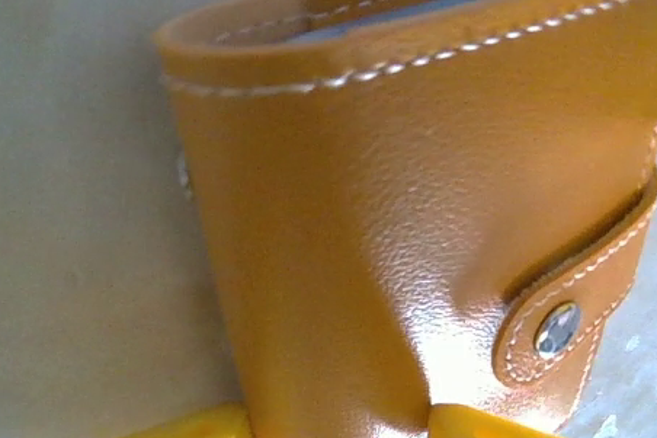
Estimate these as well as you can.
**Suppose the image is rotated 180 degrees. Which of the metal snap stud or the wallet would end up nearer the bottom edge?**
the wallet

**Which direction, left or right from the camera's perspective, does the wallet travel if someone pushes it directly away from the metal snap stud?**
left

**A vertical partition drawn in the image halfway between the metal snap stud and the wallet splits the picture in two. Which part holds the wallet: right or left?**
left

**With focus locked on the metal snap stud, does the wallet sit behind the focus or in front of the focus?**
in front of the focus

